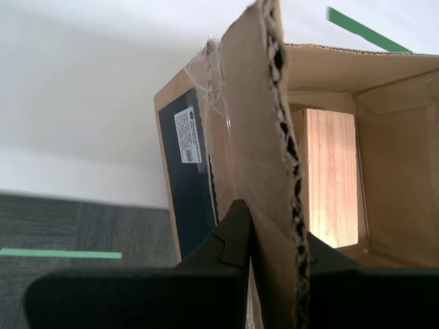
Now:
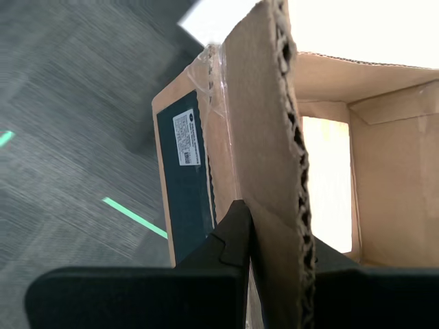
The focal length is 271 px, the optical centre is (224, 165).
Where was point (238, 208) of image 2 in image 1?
on the gripper
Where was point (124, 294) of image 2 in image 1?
on the gripper
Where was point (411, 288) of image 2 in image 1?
on the gripper
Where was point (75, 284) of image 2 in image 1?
on the gripper
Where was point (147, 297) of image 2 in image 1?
on the gripper
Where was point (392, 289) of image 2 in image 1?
on the gripper
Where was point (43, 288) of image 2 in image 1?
on the gripper
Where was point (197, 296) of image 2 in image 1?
on the gripper
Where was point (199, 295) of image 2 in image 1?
on the gripper
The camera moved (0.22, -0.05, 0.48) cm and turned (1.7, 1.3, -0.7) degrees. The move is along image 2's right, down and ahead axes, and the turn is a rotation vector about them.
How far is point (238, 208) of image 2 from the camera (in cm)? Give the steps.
In image 1: it moves with the camera, so can't triangulate
Depth ≈ 9.3 cm
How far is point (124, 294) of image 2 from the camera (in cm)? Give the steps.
In image 1: it moves with the camera, so can't triangulate
Depth ≈ 3.4 cm
